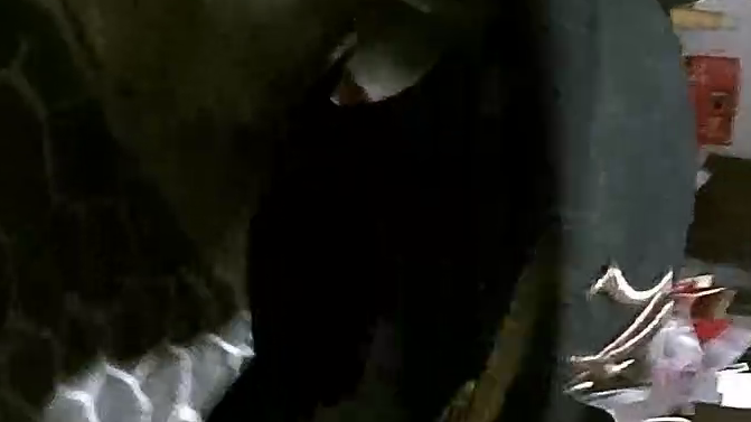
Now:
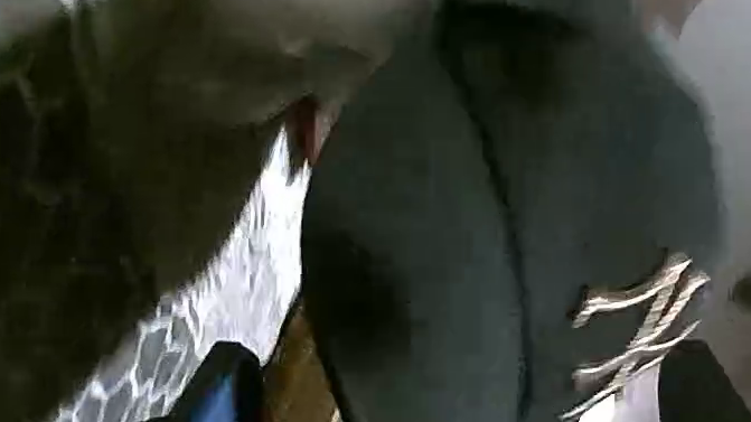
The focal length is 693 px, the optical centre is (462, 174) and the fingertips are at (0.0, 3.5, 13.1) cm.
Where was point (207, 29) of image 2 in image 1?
[205, 21]
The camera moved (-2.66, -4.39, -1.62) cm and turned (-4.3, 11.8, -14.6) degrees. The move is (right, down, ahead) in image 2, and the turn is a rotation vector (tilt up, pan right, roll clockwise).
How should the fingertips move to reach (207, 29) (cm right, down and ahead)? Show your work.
Match in image 1: (205, 21)
Lens distortion: large, but it has little effect on this depth
With the camera's turn undone = (205, 21) rotated by (4.3, -11.8, 14.6) degrees = (82, -140)
Disparity in y = -140 - 29 = -169 px
Pixels from centre = -140 - 174 = -314 px
Depth = (focal length * move down - pixels from centre * move ahead) / disparity = (693 * (-4.39) - (-314) * (-1.62)) / (-169) = (-3042.27 - 508.68) / (-169) = -3550.95 / (-169) = 21.0 cm
Right of the camera: about -8.3 cm
Down from the camera: about -4.7 cm
Offset = (right, down, depth) - fingertips = (-8.3, -4.7, 21.0) - (0.0, 3.5, 13.1) = (-8.3, -8.2, 7.9) cm
Between the fingers? no
